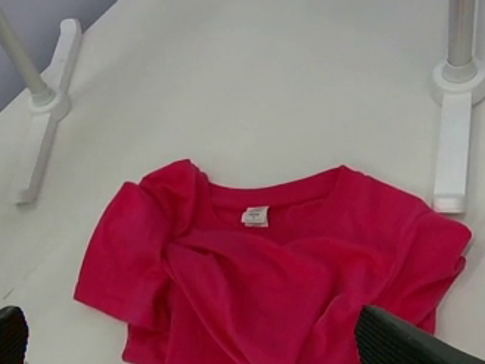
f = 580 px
Operator: I'd like the distance from the camera to the t-shirt at pixel (x=239, y=288). Round it.
Robot: About 54cm from the camera.
Operator: distance from camera to the white tag at pixel (x=255, y=215)? Round it.
Robot: The depth is 62cm.
Operator: How much length does the red sleeve at pixel (x=121, y=282) have? Round it.
Robot: It's 13cm long.
